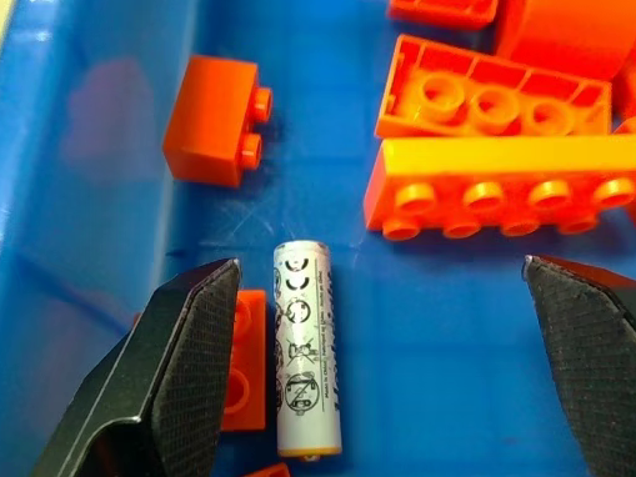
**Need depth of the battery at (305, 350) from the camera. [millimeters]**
109mm

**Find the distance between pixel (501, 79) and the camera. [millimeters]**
141mm

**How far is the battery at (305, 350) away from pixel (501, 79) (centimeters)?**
9.5cm

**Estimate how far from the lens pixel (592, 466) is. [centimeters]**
7.7cm

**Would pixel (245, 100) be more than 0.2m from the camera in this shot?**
No

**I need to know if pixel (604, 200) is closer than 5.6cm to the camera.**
No

